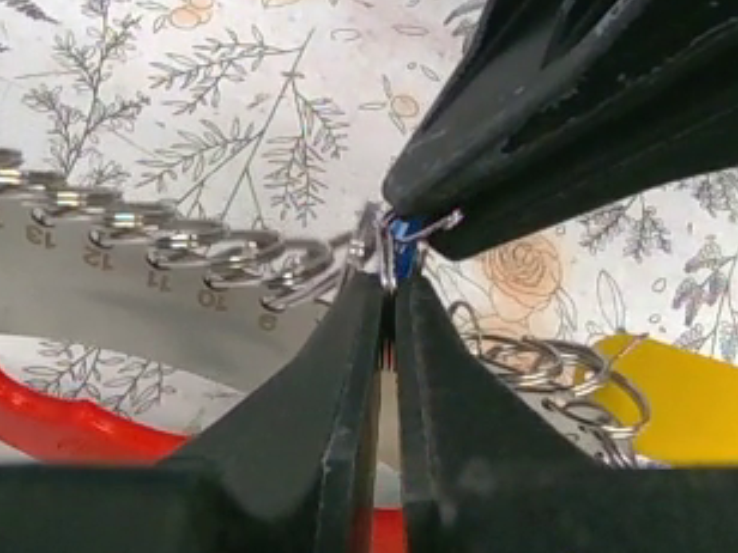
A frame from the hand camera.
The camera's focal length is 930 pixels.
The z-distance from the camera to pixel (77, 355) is 238 millimeters.
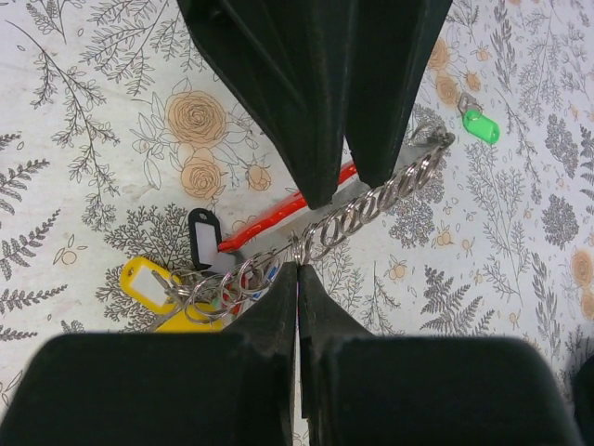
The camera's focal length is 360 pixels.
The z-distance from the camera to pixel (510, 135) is 371 millimeters.
